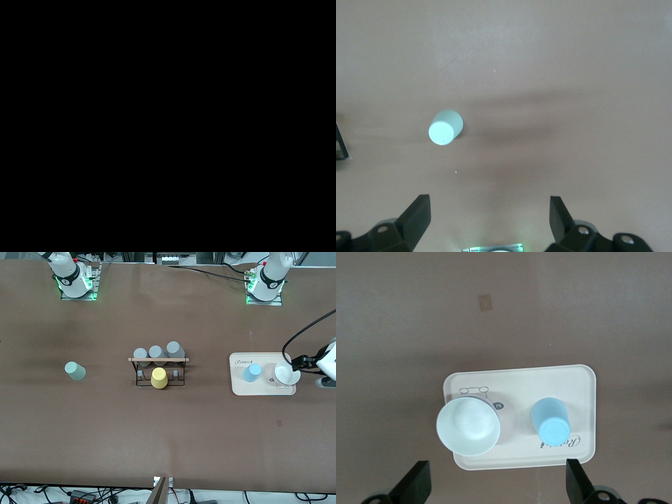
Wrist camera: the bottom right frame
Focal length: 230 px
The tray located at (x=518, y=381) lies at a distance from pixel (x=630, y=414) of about 24.7 centimeters.
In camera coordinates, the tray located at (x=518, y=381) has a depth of 46.4 centimeters.
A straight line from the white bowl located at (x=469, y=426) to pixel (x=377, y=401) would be 20.2 centimeters long.
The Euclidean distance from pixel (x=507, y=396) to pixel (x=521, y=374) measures 5.4 centimeters.
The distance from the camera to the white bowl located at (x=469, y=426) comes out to 47.3 centimeters.
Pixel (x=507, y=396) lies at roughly 47.2 centimeters from the camera.
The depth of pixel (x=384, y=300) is 44.3 centimeters.
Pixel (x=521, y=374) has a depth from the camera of 46.0 centimeters.
